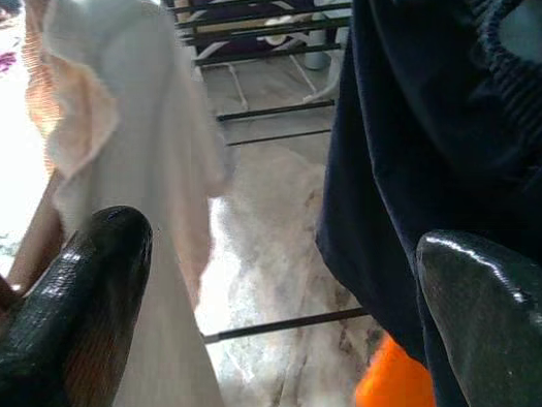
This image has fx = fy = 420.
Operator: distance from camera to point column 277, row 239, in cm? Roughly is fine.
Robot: Approximately 98 centimeters.
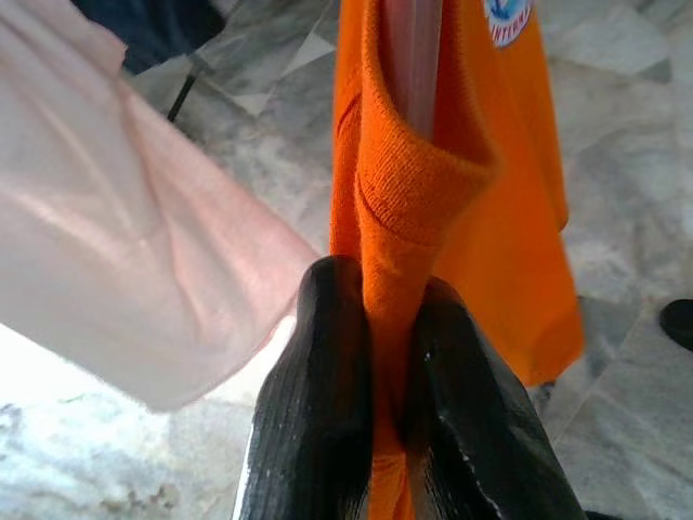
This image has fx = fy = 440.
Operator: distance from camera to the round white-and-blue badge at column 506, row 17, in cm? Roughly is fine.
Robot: Approximately 21 centimeters.
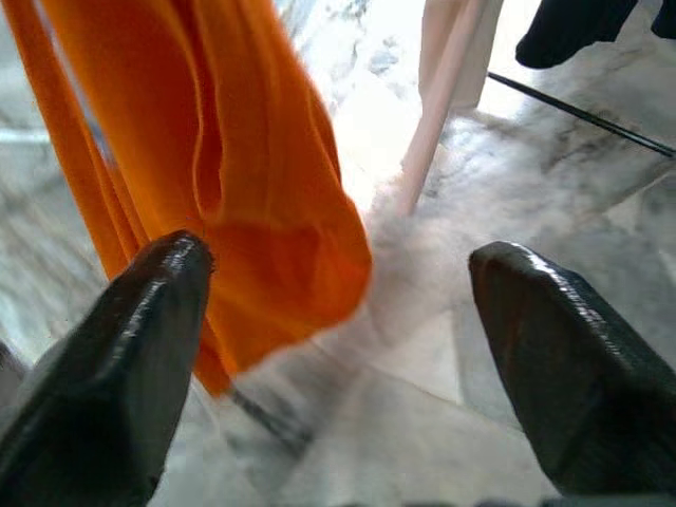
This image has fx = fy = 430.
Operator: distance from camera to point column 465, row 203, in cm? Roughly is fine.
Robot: Approximately 90 centimeters.
